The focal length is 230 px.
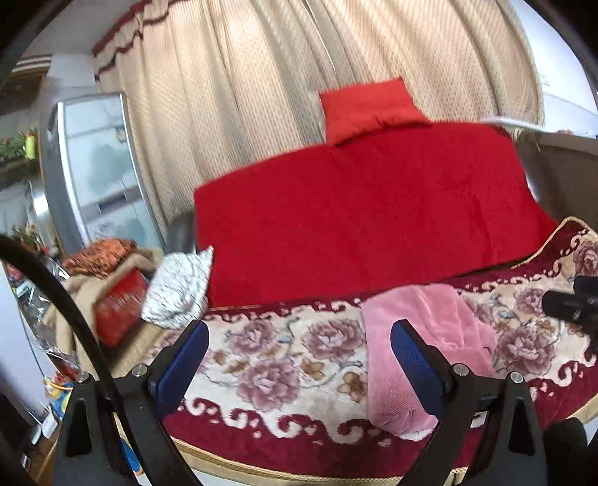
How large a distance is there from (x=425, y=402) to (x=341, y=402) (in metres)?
0.32

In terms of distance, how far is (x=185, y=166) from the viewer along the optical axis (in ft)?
3.46

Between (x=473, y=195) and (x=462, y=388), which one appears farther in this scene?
(x=473, y=195)

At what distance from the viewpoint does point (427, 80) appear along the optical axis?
68.2cm

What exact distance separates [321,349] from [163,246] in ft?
3.89

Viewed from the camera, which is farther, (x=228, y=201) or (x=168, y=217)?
(x=168, y=217)

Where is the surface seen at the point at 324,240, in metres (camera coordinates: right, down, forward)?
(0.084, -0.052, 0.712)

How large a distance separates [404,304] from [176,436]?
0.53 m

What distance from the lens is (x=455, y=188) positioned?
1.884 ft

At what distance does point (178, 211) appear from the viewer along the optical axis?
3.864 feet

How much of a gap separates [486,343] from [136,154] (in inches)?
65.15

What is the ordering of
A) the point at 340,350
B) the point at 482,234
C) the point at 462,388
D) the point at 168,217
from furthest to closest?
the point at 168,217, the point at 482,234, the point at 340,350, the point at 462,388

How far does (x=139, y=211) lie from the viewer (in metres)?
1.06

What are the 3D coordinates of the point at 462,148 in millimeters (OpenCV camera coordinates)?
(560, -369, 567)

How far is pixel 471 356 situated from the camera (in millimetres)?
223

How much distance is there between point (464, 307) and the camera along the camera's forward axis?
32.5 cm

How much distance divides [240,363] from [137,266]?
55.9 cm

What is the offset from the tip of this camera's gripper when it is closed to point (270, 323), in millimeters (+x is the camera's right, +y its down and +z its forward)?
(-76, 145, 475)

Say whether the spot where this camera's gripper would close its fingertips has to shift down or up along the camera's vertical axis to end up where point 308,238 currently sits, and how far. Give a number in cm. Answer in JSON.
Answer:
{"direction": "up", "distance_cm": 9.5}

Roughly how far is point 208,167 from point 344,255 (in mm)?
835

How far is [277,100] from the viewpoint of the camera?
33.92 inches

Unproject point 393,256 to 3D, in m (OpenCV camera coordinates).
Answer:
(0.279, -0.003, 0.632)

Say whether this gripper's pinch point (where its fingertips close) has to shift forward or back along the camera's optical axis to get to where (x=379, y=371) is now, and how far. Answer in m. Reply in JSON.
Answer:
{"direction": "forward", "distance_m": 0.174}

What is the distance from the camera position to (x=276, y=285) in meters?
0.74

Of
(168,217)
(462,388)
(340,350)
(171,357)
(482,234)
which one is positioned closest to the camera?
(462,388)

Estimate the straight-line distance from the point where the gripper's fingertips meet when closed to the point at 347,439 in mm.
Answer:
279
